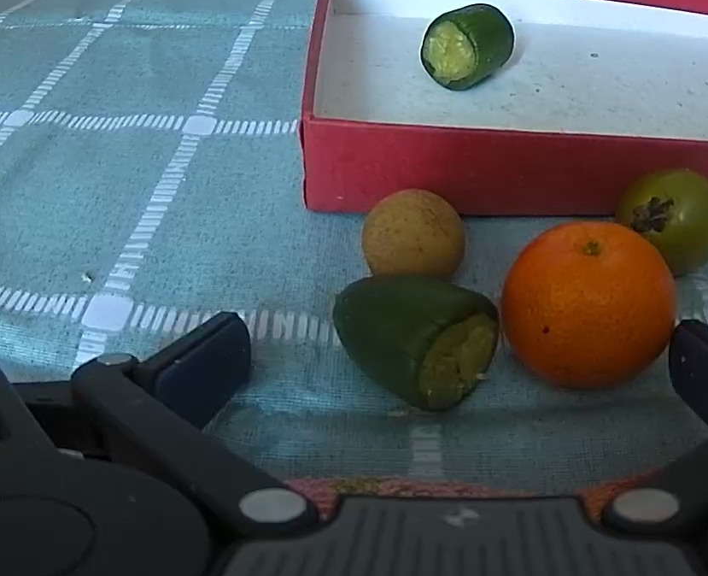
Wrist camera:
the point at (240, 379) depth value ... 6 inches.
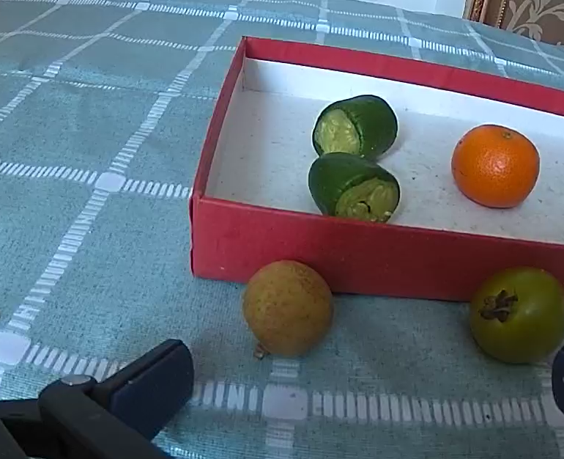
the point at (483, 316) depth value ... 6 inches.
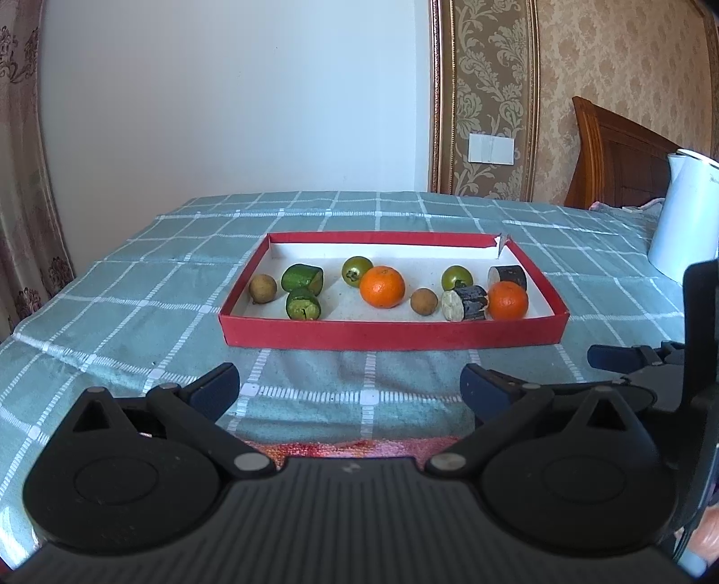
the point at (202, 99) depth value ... 30 inches.
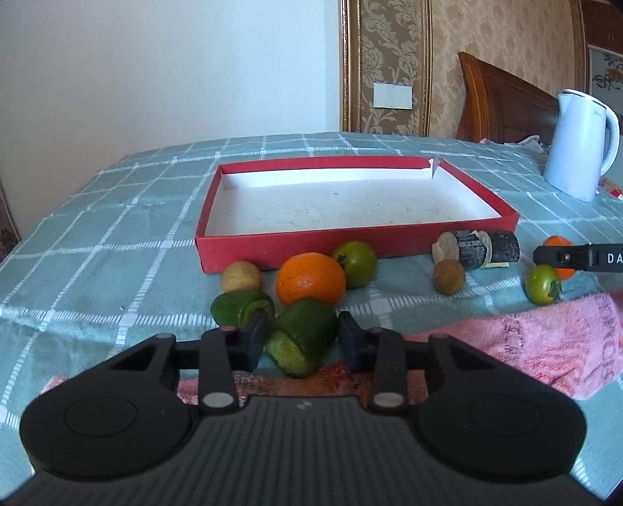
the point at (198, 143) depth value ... 25 inches.
